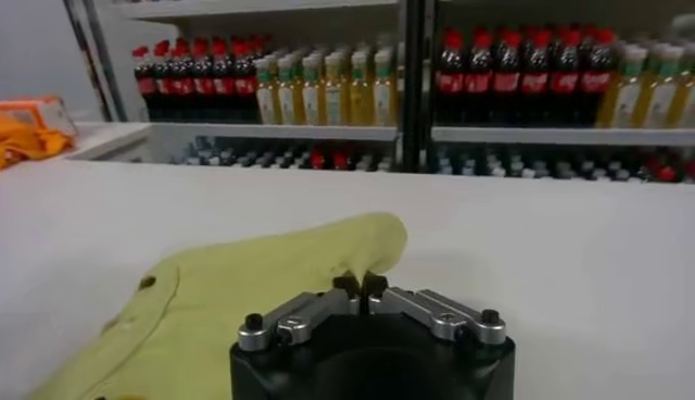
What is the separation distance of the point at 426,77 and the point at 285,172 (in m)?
0.485

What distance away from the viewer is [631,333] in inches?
11.08

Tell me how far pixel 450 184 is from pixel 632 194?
0.781 feet

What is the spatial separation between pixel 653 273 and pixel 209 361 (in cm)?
40.3

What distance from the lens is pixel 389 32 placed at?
1227 mm

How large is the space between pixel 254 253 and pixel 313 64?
81.1 cm

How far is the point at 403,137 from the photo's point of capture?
3.127ft

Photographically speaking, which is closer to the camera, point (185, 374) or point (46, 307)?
point (185, 374)

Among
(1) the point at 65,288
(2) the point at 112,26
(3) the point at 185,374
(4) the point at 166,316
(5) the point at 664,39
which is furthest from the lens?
(2) the point at 112,26

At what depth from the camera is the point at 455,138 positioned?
1003 mm

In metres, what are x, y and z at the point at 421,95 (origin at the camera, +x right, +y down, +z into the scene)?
(0.177, -0.274, 0.904)

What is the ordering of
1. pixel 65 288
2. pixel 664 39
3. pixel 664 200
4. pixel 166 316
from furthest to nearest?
1. pixel 664 39
2. pixel 664 200
3. pixel 65 288
4. pixel 166 316

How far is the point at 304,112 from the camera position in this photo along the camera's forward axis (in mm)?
1104

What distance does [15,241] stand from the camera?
44.2cm

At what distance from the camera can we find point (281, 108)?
1.105 metres

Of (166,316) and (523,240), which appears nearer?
(166,316)

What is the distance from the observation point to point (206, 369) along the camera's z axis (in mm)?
258

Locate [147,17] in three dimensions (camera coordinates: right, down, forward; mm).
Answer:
(-643, -586, 1125)

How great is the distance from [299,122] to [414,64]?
1.320 feet

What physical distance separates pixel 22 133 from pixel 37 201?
0.325 m

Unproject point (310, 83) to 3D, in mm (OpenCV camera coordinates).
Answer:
(-121, -355, 1057)

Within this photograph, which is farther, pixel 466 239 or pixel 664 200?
pixel 664 200

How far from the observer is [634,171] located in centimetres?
103.0
